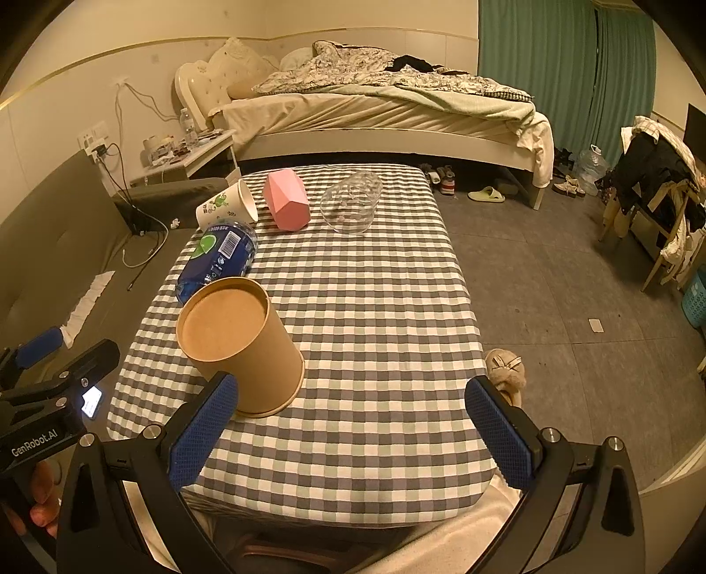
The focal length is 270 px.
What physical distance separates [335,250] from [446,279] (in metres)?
0.14

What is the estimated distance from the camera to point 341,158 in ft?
4.86

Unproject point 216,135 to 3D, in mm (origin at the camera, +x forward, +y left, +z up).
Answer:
(1069, 686, 809)

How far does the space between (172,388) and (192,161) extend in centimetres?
107.2

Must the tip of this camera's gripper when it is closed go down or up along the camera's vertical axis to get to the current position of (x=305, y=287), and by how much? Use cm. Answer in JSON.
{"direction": "up", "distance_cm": 4.7}

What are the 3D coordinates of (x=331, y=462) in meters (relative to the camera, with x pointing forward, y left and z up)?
(0.181, 0.017, -0.127)

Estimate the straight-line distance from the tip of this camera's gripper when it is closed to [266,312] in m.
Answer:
0.08

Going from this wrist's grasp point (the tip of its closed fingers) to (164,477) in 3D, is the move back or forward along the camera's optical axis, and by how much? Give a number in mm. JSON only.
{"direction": "back", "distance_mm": 85}

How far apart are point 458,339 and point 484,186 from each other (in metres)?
1.61

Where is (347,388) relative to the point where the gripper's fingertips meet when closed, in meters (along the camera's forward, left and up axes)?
(0.094, 0.006, -0.042)

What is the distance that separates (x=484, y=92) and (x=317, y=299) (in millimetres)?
1465

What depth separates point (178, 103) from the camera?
1037 mm

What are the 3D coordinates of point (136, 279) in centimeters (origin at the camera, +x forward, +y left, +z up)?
(64.1, 66.5, 5.3)

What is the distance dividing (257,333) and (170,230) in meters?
0.89

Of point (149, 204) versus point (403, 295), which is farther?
point (149, 204)

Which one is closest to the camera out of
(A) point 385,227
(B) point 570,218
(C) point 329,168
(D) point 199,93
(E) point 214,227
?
(E) point 214,227

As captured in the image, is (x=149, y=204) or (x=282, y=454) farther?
(x=149, y=204)

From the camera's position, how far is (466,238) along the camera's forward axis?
3.891 ft

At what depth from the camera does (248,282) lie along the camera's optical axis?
194 millimetres

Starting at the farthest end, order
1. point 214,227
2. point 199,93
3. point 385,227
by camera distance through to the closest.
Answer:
point 199,93, point 385,227, point 214,227

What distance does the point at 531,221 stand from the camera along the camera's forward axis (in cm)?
129.3

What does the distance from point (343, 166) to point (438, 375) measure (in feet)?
1.56

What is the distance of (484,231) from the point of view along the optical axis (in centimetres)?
122.0

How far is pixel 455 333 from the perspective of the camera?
0.832ft

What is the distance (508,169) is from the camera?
5.276 feet

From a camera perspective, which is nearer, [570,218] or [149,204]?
[149,204]

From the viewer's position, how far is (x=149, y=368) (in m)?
0.23
